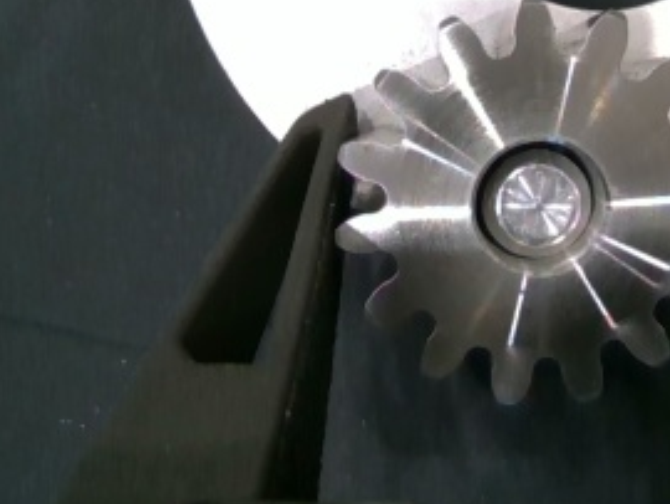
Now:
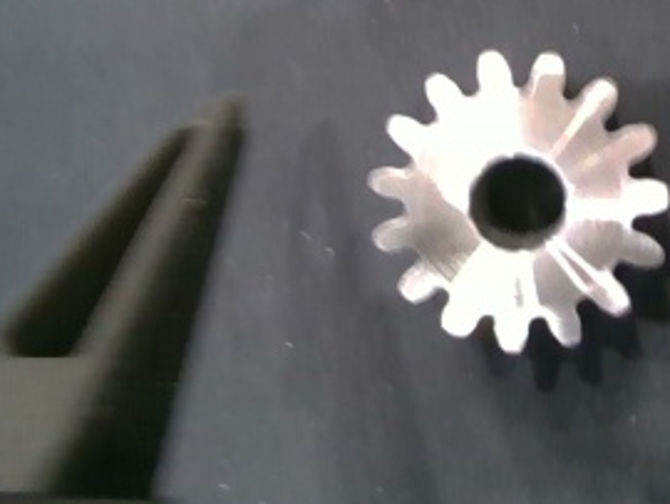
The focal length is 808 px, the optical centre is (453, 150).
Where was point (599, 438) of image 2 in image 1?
out of view
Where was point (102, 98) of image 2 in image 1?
out of view
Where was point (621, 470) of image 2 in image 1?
out of view
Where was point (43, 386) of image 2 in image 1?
on the gripper
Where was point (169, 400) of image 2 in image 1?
on the gripper
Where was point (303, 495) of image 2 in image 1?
out of view
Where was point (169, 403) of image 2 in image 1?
on the gripper
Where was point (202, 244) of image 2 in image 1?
on the gripper
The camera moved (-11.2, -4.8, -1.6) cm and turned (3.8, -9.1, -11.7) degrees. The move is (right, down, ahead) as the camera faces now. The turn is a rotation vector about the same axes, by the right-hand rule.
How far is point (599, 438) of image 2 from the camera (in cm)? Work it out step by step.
Match in image 1: out of view, so can't triangulate
Depth: about 16.7 cm
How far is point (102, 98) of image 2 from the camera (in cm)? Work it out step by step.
Match in image 1: out of view, so can't triangulate
Depth: about 17.9 cm
